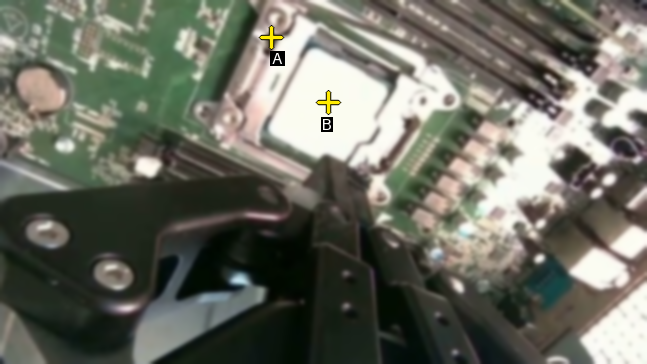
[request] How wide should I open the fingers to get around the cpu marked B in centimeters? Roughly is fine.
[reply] approximately 4 centimeters
